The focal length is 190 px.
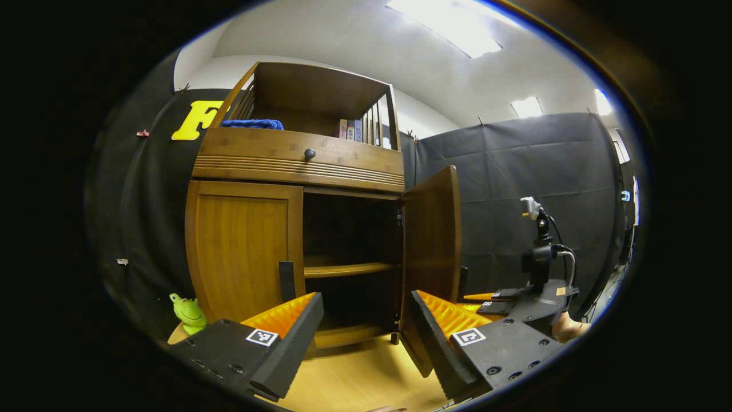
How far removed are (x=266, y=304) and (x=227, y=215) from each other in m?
0.243

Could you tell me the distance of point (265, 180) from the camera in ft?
1.189

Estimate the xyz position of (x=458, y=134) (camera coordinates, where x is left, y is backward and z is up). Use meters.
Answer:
(-0.710, -1.148, 0.629)

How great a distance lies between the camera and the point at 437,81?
1625mm

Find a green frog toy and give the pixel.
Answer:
[189, 313]

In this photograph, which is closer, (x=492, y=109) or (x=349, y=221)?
(x=349, y=221)

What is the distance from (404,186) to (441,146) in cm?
100.4

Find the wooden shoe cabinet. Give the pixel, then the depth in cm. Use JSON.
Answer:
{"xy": [297, 166], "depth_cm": 39.8}

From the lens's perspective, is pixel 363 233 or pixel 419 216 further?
pixel 363 233

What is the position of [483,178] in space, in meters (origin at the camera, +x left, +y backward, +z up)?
(-0.767, -0.991, 0.216)

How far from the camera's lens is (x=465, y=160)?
110.2cm

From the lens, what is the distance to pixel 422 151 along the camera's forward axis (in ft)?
4.599

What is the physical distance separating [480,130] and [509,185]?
51.4 centimetres

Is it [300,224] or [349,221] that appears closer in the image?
[300,224]

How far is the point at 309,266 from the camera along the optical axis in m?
0.503

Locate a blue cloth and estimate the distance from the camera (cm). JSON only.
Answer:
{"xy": [251, 123], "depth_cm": 38.5}

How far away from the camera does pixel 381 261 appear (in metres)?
0.565

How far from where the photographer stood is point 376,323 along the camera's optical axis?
55.0 centimetres

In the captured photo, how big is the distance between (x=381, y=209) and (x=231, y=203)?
0.447 meters

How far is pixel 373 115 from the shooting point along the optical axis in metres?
0.782
